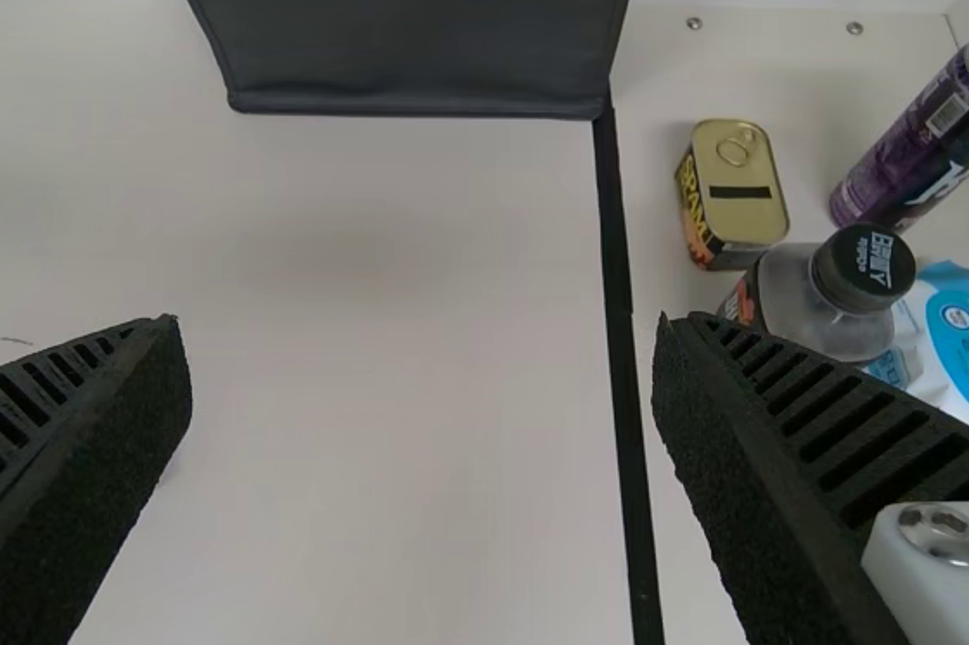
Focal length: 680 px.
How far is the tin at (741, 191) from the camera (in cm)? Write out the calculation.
Real size ~ 6.7 cm
Endpoints: (681, 202), (780, 185)
Apparent size = sqrt((780 - 681)**2 + (202 - 185)**2) = 100 px
Distance from the camera = focal length * real size / apparent size = 680 * 6.7 / 100 = 45.6 cm
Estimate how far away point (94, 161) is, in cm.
52.3
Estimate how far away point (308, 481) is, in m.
0.425
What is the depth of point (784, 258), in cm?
34.9
